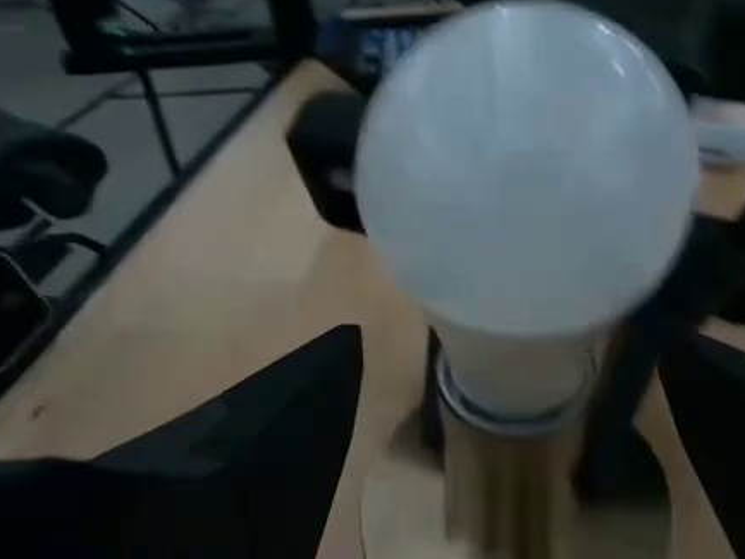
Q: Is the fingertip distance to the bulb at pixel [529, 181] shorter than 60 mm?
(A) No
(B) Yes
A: (B)
